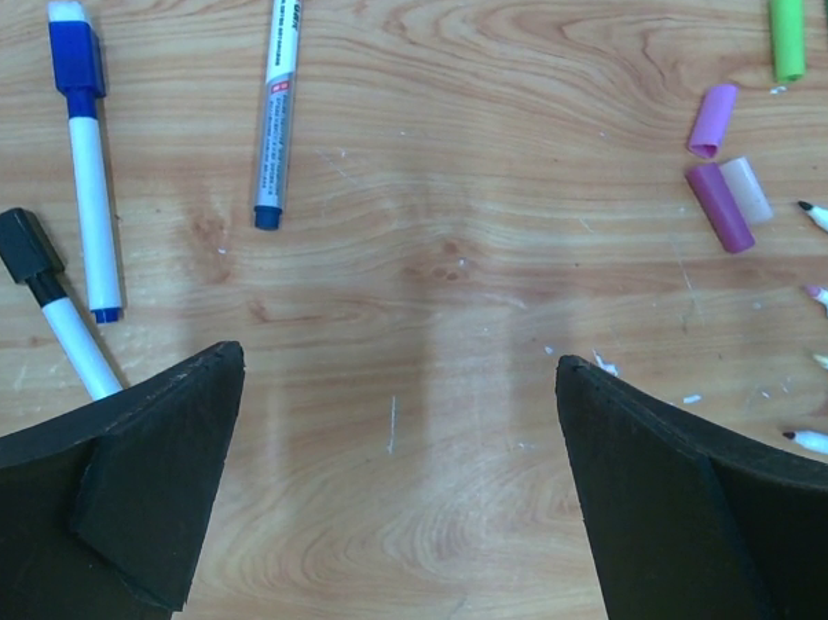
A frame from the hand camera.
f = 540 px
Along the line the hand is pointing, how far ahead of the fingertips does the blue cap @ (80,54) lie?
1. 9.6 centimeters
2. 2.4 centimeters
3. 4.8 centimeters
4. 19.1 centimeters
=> 1. 9.6 centimeters
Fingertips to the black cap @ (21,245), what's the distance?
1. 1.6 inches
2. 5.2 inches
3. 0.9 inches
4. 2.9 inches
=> 2. 5.2 inches
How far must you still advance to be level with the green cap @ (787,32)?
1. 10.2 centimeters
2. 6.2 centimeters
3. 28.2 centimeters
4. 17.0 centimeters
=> 4. 17.0 centimeters
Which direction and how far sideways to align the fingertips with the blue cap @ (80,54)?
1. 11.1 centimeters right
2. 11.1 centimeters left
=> 2. 11.1 centimeters left
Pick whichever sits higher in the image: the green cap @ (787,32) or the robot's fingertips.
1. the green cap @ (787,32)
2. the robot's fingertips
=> 1. the green cap @ (787,32)
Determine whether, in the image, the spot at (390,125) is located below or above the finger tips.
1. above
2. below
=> 1. above
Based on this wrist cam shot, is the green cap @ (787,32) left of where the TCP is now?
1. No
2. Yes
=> 1. No
